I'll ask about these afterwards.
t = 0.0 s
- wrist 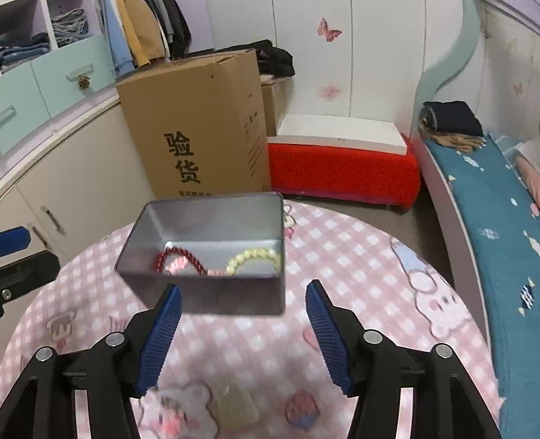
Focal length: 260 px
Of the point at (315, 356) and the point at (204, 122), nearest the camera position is the point at (315, 356).
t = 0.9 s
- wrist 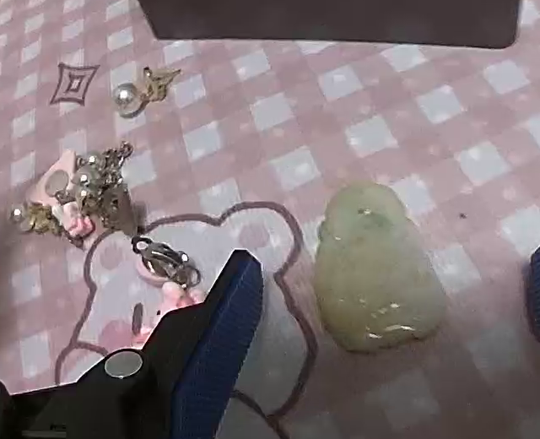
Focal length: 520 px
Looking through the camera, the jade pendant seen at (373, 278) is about 13 cm away.
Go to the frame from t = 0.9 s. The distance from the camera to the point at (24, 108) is 20 cm.
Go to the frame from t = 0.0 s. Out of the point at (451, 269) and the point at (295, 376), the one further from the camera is the point at (451, 269).
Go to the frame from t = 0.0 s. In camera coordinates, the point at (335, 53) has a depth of 112 cm.
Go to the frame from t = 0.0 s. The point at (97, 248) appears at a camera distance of 30 cm.
